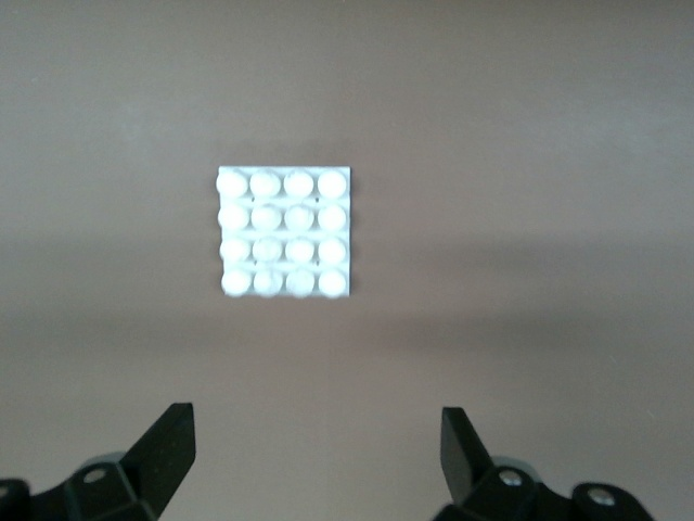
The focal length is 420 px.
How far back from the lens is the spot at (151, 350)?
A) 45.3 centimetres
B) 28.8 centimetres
A
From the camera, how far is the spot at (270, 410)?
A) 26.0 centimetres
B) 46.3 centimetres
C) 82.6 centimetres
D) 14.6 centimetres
B
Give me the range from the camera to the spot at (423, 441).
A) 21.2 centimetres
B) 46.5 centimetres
B
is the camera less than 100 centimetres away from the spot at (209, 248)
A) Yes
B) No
A
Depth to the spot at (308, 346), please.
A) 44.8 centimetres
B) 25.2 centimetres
A
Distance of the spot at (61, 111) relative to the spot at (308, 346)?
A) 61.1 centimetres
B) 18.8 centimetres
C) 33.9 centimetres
C
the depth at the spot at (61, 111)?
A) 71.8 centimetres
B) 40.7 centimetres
B
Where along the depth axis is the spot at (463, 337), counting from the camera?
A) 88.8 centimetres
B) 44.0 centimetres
B
